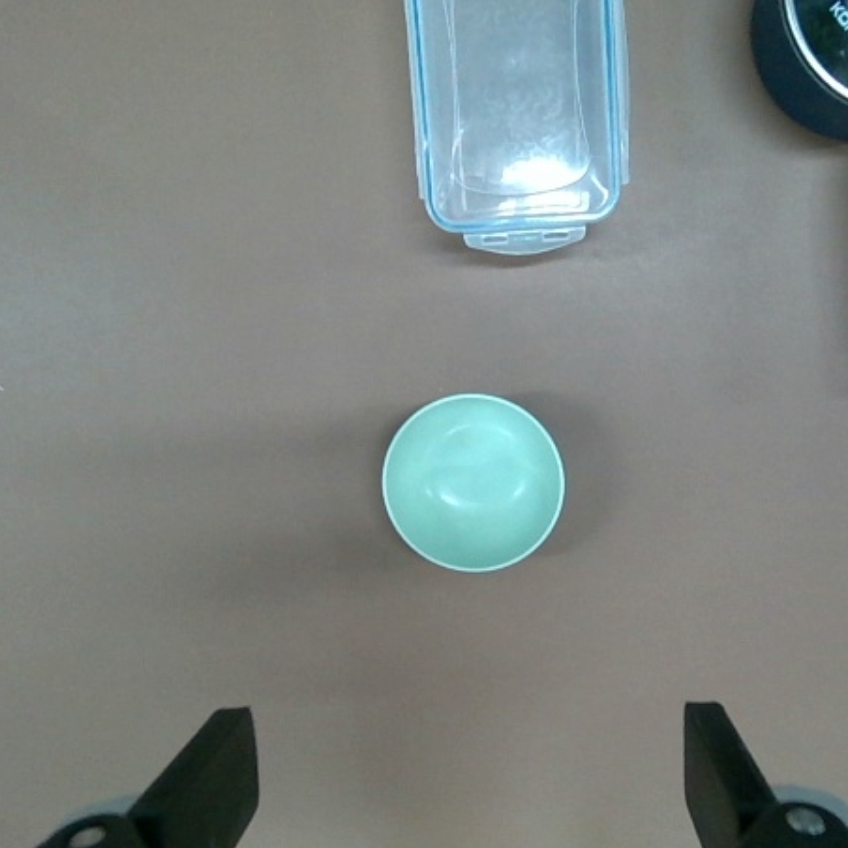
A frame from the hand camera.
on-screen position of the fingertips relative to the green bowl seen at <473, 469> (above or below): below
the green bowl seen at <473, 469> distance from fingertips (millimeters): 413
